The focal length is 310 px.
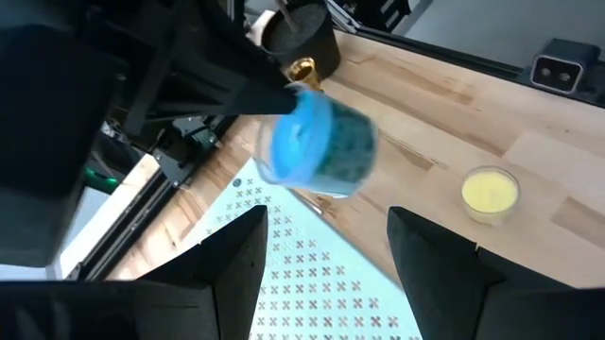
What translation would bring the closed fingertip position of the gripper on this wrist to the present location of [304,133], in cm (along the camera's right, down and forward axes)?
(-1.0, -3.8, 3.6)

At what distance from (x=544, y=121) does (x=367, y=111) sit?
0.717 feet

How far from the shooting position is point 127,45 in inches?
3.84

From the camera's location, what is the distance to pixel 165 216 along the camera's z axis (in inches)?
23.11

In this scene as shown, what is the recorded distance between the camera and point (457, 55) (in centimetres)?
43.0

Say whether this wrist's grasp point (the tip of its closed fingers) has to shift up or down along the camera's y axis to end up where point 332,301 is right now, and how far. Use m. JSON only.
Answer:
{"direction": "down", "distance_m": 0.073}

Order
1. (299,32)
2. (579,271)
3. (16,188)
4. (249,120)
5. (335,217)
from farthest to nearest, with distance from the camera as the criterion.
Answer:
1. (249,120)
2. (299,32)
3. (335,217)
4. (579,271)
5. (16,188)

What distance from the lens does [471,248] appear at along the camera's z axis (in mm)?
73

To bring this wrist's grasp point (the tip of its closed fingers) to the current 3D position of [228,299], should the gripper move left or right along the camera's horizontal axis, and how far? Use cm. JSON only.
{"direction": "left", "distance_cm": 2.7}

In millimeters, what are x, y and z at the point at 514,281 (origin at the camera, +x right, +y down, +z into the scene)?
(40, 21, 58)

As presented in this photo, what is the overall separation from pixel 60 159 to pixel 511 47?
1.416 meters

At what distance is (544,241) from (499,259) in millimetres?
303

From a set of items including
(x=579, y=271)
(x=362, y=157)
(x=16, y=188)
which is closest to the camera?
(x=16, y=188)

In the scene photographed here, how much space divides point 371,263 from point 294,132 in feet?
0.382

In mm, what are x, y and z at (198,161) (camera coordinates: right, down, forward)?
(-205, -22, 587)

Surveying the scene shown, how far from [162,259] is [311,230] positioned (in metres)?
0.408

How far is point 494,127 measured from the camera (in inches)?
14.38

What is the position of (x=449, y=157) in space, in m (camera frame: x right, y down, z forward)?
(0.179, -0.019, 0.377)

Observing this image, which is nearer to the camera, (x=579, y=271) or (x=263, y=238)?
(x=263, y=238)

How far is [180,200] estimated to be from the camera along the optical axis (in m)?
0.587

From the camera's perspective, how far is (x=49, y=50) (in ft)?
0.227

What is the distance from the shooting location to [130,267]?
575 millimetres

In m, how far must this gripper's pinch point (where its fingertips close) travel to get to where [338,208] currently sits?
0.316

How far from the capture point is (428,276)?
83mm

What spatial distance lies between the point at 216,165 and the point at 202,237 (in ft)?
0.962

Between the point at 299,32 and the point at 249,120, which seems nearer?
the point at 299,32

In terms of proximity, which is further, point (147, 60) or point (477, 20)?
point (477, 20)
